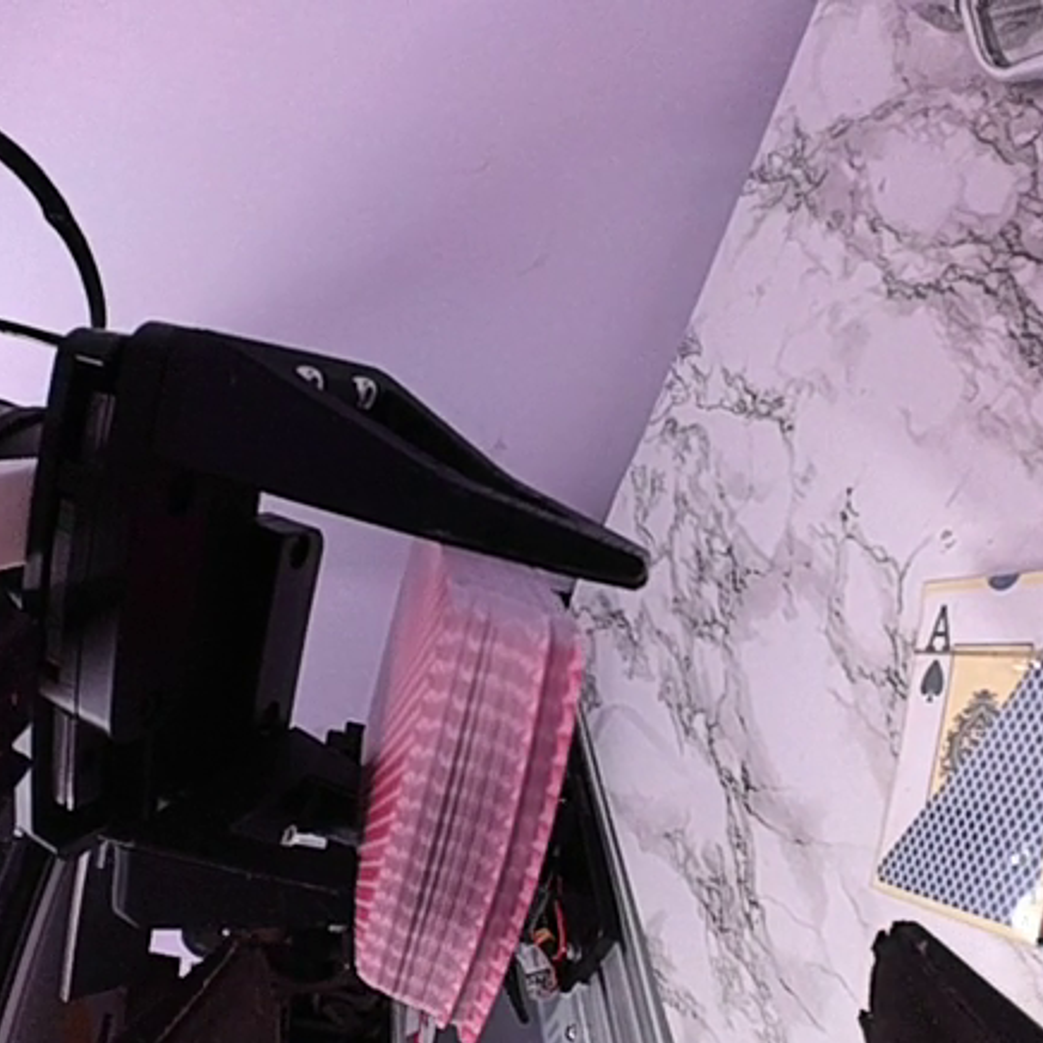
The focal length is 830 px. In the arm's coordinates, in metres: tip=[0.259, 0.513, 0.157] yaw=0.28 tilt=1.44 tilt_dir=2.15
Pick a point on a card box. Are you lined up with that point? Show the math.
Card box: pixel (1017, 752)
Spot straight below the gripper: (576, 984)
Gap right in the picture ≈ -0.007 m, after correcting for the viewing angle (in raw pixels, the point is right of the landing spot)
Gap up in the picture ≈ 0.062 m
Picture right, in the arm's axes = (cos(yaw), sin(yaw)) = (cos(0.28), sin(0.28)) = (0.961, 0.276)
Picture up, in the arm's axes = (-sin(yaw), cos(yaw)) = (-0.276, 0.961)
Move = gap right × picture right + gap up × picture up = -0.007 × (0.961, 0.276) + 0.062 × (-0.276, 0.961) = (-0.024, 0.058) m
Goal = tip + move = (0.259, 0.513) + (-0.024, 0.058) = (0.235, 0.571) m
Length of the move = √((-0.024)² + 0.058²) = 0.063 m
Lined up (within 0.02 m)? 0.063 ≥ 0.02, so no
